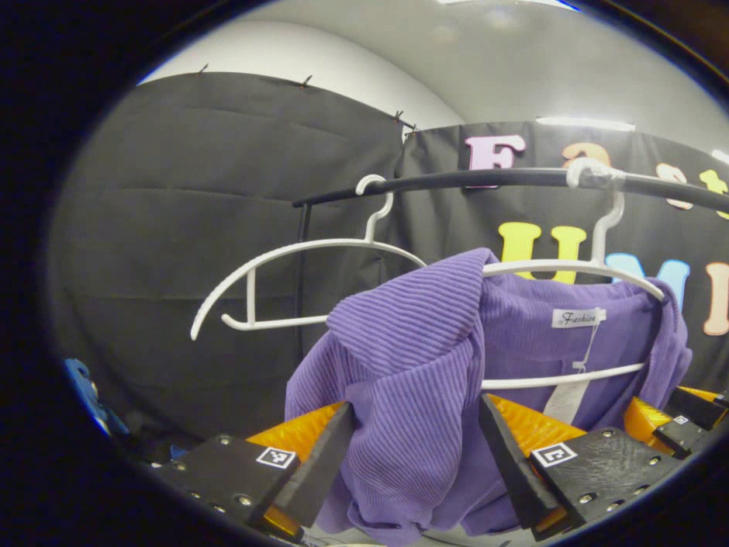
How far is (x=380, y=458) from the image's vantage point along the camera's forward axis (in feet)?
0.34

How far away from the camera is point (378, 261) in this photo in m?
1.14

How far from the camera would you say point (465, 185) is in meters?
0.22

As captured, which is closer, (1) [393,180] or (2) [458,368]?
(2) [458,368]

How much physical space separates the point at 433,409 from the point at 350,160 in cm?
119.6

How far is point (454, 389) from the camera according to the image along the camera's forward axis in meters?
0.11

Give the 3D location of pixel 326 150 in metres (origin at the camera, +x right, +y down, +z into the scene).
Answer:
(-0.202, -0.635, 1.007)

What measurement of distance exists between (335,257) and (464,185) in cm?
85.6

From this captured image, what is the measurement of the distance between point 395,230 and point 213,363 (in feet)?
3.38

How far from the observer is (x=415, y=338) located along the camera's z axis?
120 millimetres

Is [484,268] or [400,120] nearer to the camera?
[484,268]

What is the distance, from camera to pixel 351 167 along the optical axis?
1081 millimetres

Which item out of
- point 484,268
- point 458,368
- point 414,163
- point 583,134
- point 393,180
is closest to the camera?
point 458,368

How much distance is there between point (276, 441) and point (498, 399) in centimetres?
12.5

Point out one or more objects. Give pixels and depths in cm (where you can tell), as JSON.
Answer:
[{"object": "purple ribbed garment", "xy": [409, 358], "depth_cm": 11.6}, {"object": "black rail", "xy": [502, 178], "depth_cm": 18.8}, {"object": "empty white hanger", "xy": [285, 257]}]

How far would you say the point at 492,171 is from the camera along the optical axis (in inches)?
7.61

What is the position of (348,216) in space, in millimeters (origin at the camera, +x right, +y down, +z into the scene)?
(-77, -288, 1074)

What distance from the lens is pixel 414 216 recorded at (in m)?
1.05
